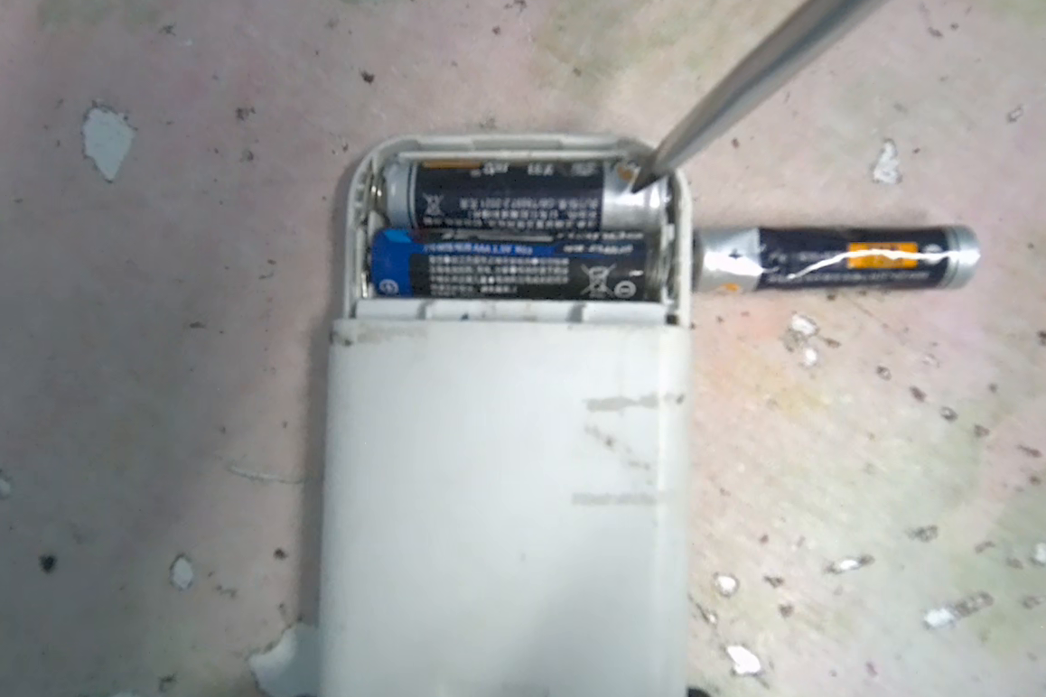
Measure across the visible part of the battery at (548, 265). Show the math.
Physical size ≈ 4.3 cm
Opposite edges: (368, 262), (649, 267)
Apparent size = √((649 − 368)² + (267 − 262)²) = 281 px
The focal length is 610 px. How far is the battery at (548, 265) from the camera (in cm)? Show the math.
Distance from the camera = focal length × physical size / apparent size = 610 × 4.3 / 281 = 9.3 cm
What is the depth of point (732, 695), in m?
0.100
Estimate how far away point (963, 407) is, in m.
0.101
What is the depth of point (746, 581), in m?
0.101
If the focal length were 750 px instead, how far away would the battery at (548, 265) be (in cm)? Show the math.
Distance from the camera = focal length × physical size / apparent size = 750 × 4.3 / 281 = 11.5 cm
